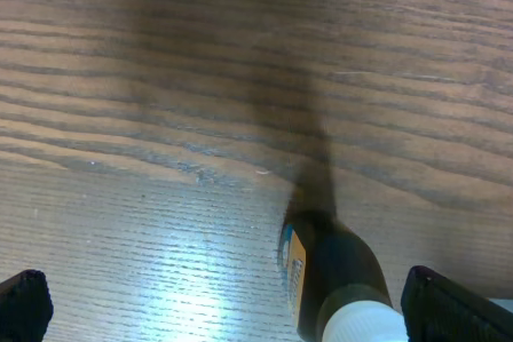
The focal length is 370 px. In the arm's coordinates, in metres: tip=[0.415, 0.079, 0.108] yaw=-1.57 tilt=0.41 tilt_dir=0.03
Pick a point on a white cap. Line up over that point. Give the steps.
White cap: pixel (365, 333)
Where the gripper would land: (218, 205)
Error right in the picture ≈ 0.045 m
Error up in the picture ≈ -0.019 m
Picture right, in the arm's axes = (cos(yaw), sin(yaw)) = (cos(-1.57), sin(-1.57)) = (0.001, -1.000)
Picture up, in the arm's axes = (-sin(yaw), cos(yaw)) = (1.000, 0.001)
Move = error right × picture right + error up × picture up = 0.045 × (0.001, -1.000) + (-0.019) × (1.000, 0.001) = (-0.019, -0.045) m
Goal = tip + move = (0.415, 0.079) + (-0.019, -0.045) = (0.396, 0.034) m
Length of the move = √((-0.019)² + (-0.045)²) = 0.049 m
Lined up before the move (within 0.02 m)? 0.049 ≥ 0.02, so no
